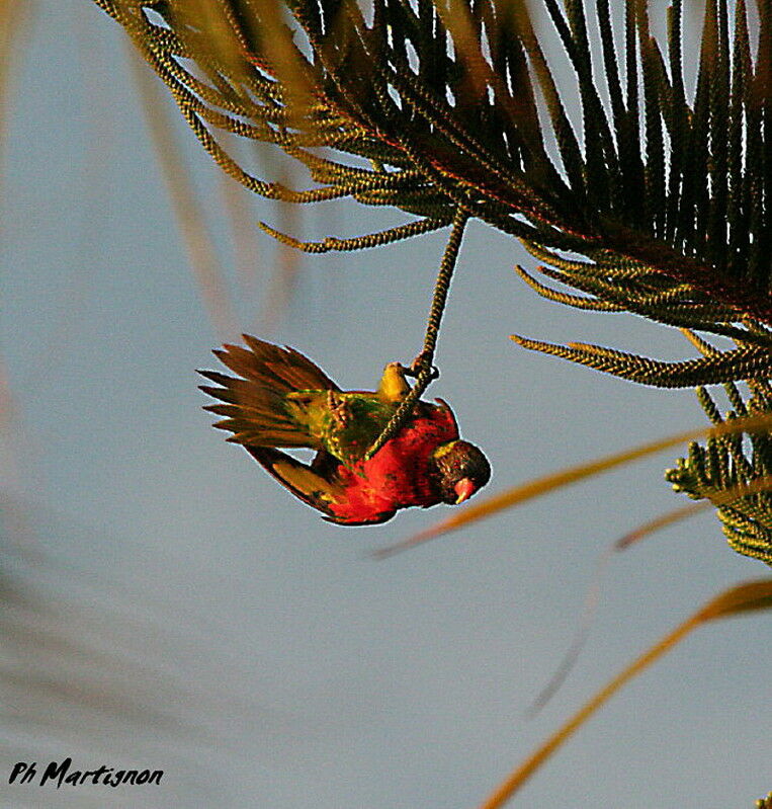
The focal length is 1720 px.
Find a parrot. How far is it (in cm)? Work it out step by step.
Pixel: (342, 435)
Edges: (200, 373), (476, 490)
Span in the image = √((476 - 200)² + (490 - 373)²) = 300 px
Physical span ≈ 23.0 cm
Depth = focal length × physical span / span in the image = 1720 × 23.0 / 300 = 131.9 cm
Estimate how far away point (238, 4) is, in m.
1.08
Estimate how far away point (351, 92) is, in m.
1.14
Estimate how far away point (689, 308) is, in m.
1.24
